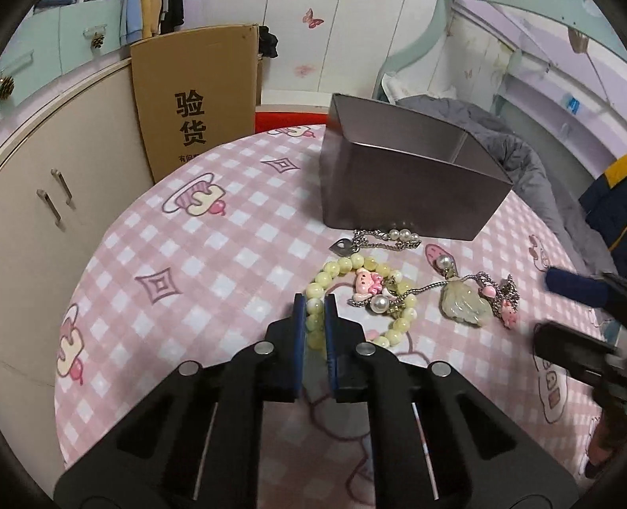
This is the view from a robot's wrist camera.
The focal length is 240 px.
Who is nearer to the camera, the pink checked tablecloth located at (202, 273) or the cardboard carton located at (194, 111)? The pink checked tablecloth.
Estimate how far from the lens the grey metal box located at (408, 194) is. [centimetres] Roughly 14.8cm.
Is the separation between pixel (205, 174) and the camera under 10cm? (yes/no) No.
